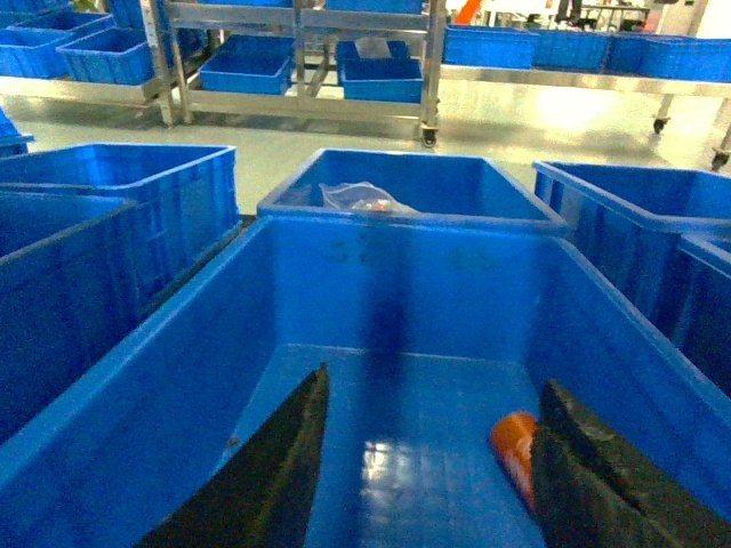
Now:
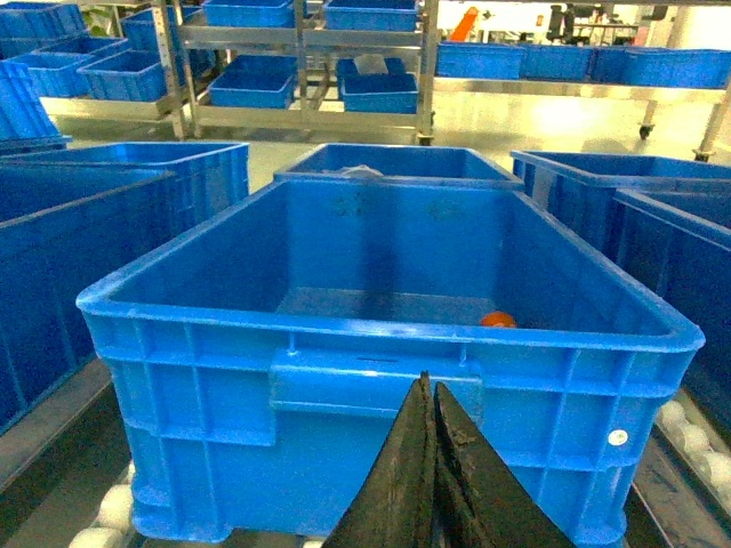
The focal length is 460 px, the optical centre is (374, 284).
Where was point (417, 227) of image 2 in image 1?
[434, 278]
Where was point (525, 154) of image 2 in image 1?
[552, 169]
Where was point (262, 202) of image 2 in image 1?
[240, 258]
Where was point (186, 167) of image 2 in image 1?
[154, 188]
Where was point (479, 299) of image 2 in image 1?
[507, 363]
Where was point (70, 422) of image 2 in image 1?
out of view
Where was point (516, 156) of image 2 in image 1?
[540, 169]
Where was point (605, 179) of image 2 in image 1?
[666, 222]
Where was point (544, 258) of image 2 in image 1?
[613, 358]
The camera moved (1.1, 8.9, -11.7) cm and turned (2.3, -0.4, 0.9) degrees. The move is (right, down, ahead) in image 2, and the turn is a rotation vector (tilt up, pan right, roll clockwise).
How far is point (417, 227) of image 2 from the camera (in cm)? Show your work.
Match in image 1: (434, 278)
Lens distortion: small
With the camera's turn undone = (434, 278) rotated by (-2.3, 0.4, -0.9) degrees = (437, 296)
Shift in y = 296 - 227 = 69 px
Pixels from centre = 296 - 284 = 12 px
Depth = (focal length * move down - pixels from centre * move ahead) / shift = (460 * 8.9 - 12 * (-11.7)) / 69 = (4094 - (-140.4)) / 69 = 4234.4 / 69 = 61.4 cm
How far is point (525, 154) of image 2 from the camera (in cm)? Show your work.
Match in image 1: (552, 169)
Lens distortion: small
With the camera's turn undone = (552, 169) rotated by (-2.3, 0.4, -0.9) degrees = (552, 185)
Shift in y = 185 - 154 = 31 px
Pixels from centre = 185 - 284 = -99 px
Depth = (focal length * move down - pixels from centre * move ahead) / shift = (460 * 8.9 - (-99) * (-11.7)) / 31 = (4094 - 1158.3) / 31 = 2935.7 / 31 = 94.7 cm
